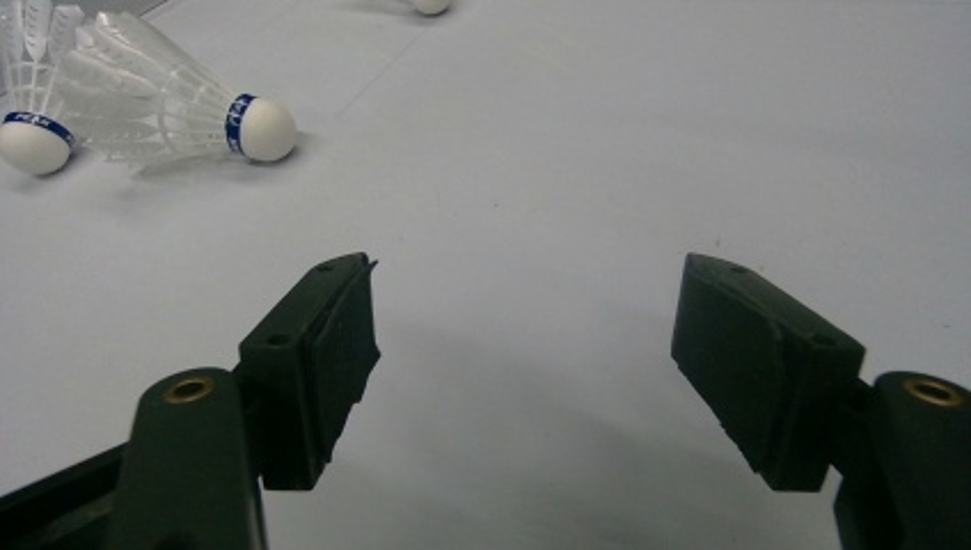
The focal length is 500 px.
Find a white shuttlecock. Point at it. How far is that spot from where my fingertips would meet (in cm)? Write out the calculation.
Where the fingertips would meet: at (524, 303), depth ≈ 11.2 cm
White shuttlecock: at (159, 113), depth ≈ 19.6 cm
Forward = object depth - fingertip depth = 19.6 - 11.2 = 8.4 cm
Right of the fingertips ≈ -13.8 cm
Down from the fingertips ≈ -7.1 cm
Straight-line distance = √(forward² + right² + down²) = √(8.4² + (-13.8)² + (-7.1)²) = 17.6 cm
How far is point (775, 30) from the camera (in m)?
0.229
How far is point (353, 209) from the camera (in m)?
0.188
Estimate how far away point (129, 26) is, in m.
0.197
